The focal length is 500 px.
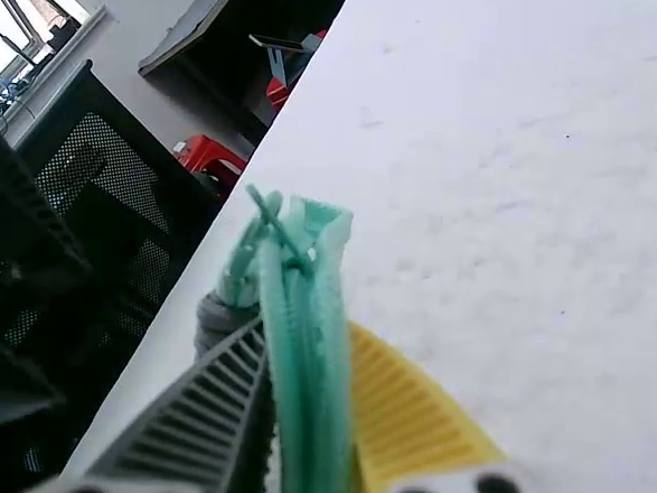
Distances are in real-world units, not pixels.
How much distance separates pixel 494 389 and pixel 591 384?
0.038m

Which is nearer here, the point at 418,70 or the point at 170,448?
the point at 170,448

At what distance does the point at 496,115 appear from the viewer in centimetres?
30.5

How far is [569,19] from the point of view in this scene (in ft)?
1.006

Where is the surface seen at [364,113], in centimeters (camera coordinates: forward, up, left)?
(41.5, 10.9, -3.0)

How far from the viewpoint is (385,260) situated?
30.2cm

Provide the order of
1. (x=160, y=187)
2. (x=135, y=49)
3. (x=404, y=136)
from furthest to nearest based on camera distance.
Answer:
1. (x=135, y=49)
2. (x=160, y=187)
3. (x=404, y=136)

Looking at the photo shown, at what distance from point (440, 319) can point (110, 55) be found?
2.092 m

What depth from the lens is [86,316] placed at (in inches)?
23.49

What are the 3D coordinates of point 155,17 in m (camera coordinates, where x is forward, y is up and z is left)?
(2.066, 0.933, 0.707)

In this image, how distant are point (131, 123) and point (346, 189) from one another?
0.356 metres

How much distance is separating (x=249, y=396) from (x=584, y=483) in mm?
135

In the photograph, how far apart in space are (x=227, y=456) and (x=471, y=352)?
0.539ft

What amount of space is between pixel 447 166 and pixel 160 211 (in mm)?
454

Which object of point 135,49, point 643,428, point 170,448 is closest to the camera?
point 170,448

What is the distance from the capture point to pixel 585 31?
291 millimetres

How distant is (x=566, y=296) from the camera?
0.694 ft

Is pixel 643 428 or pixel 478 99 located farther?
pixel 478 99

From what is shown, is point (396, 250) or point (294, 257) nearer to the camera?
point (294, 257)

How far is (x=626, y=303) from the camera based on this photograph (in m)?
0.193

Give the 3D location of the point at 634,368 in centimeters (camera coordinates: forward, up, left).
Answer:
(17.8, -4.3, -10.8)

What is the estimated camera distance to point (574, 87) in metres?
0.274

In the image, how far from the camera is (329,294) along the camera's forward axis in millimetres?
106
